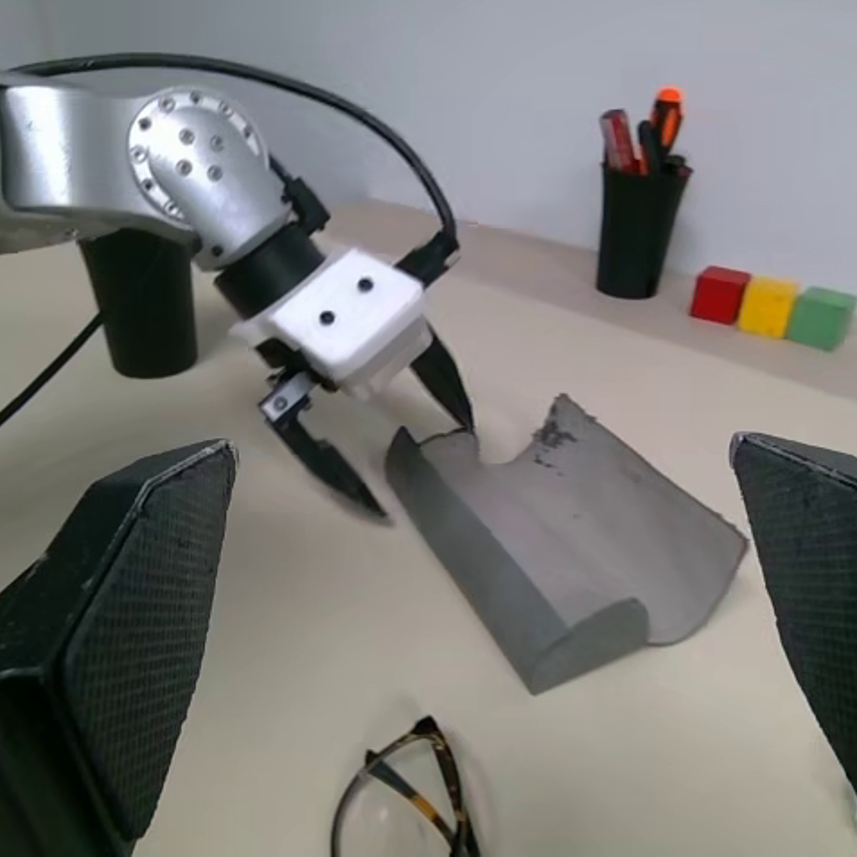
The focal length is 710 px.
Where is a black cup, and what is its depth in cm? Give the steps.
Position in the image: (629, 250)
Endpoints: (603, 231), (671, 235)
Apparent size = √((671 − 603)² + (235 − 231)²) = 68 px
True size ≈ 6.3 cm
Depth = focal length × true size ÷ apparent size = 710 × 6.3 ÷ 68 = 65.8 cm
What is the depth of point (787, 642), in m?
0.09
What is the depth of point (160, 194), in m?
0.29
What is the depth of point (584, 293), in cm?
69.0
